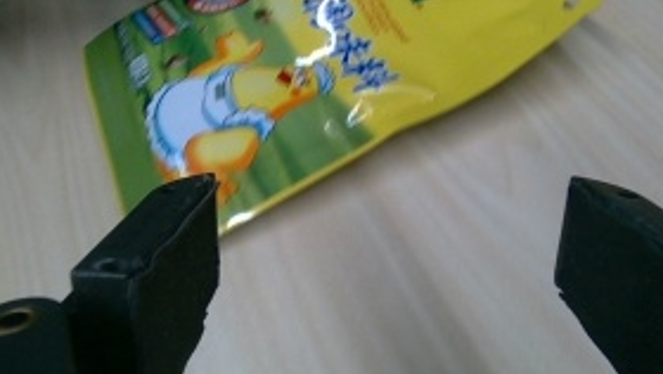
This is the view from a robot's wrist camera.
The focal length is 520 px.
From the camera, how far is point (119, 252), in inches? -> Around 2.8 inches.
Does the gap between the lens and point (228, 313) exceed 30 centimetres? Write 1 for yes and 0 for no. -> 0
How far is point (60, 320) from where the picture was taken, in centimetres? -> Around 6.5 centimetres.
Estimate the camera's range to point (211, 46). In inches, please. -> Around 8.7 inches.
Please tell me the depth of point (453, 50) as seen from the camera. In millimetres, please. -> Around 211 millimetres.
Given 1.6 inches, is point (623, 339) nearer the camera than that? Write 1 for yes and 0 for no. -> 0
